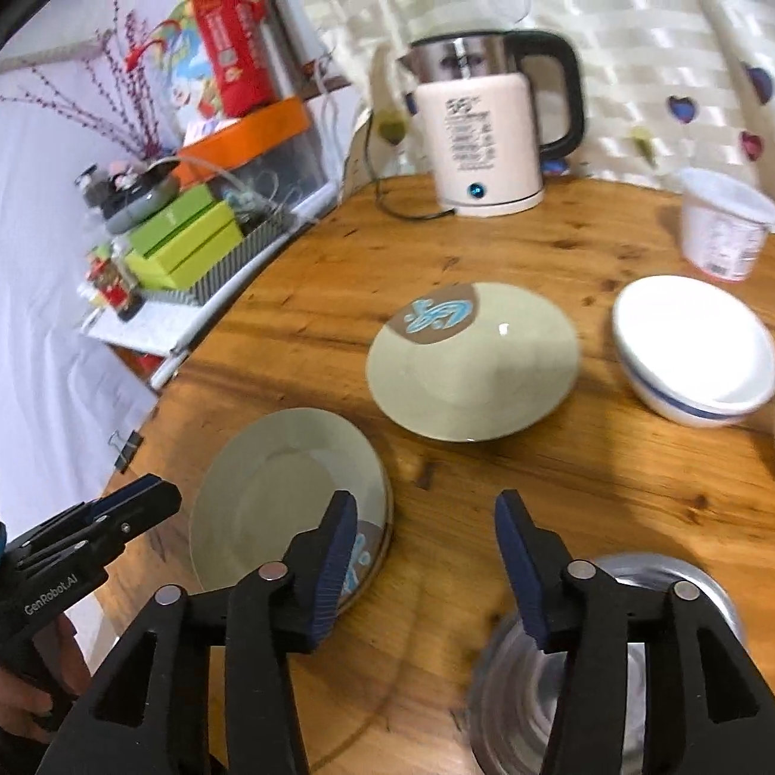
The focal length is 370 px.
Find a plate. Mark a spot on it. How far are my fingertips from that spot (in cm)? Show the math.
Where the fingertips would meet: pixel (426, 504), depth ~ 12.9 cm
Plate: pixel (477, 362), depth ~ 25.7 cm
Forward = object depth - fingertip depth = 25.7 - 12.9 = 12.8 cm
Right of the fingertips ~ 3.8 cm
Down from the fingertips ~ -6.6 cm
Straight-line distance = sqrt(forward**2 + right**2 + down**2) = sqrt(12.8**2 + 3.8**2 + (-6.6)**2) = 14.9 cm
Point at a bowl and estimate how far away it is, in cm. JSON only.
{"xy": [696, 353], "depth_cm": 19.3}
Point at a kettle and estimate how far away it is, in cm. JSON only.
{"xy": [474, 98], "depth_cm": 28.2}
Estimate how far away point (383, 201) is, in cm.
49.8
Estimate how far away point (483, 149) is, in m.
0.33
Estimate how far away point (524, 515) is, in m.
0.10
